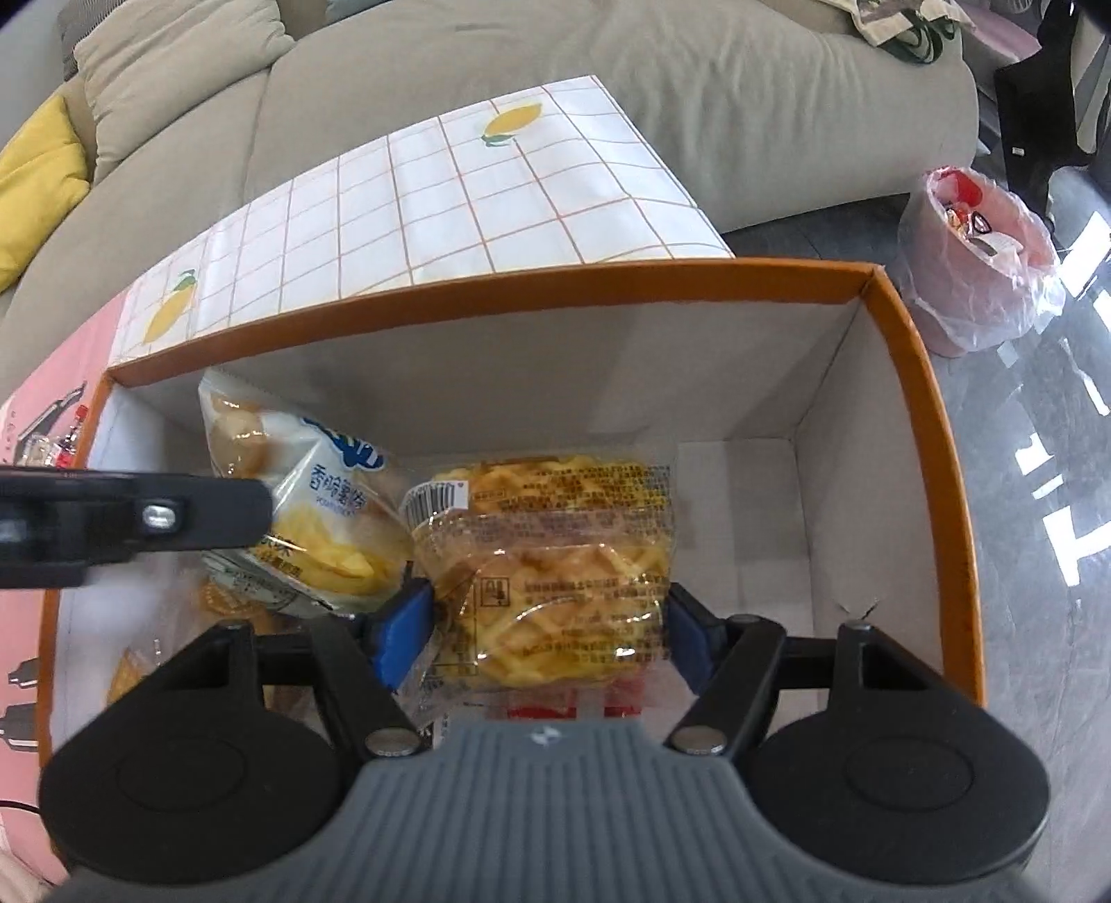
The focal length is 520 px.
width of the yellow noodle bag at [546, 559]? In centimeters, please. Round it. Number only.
6
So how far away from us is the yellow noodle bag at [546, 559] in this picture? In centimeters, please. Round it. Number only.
13
